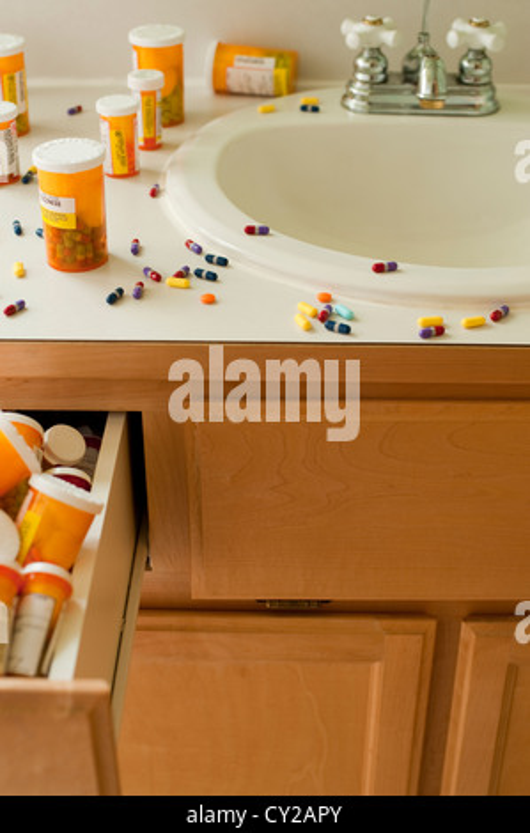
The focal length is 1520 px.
If I drew a straight line from the white child-proof cap located at (70, 155) to the chrome faucet handle located at (369, 32), how long would it be?
Best guess: 32.4 centimetres.

Please verify whether the lens is less than 200 centimetres from the chrome faucet handle located at (369, 32). Yes or no?
Yes.

What's the depth of the white child-proof cap located at (70, 155) in this frame?
About 108.3 centimetres from the camera.

Find out if the pill bottle located at (73, 202) is farther than 200 centimetres from the camera
Yes or no?
No.

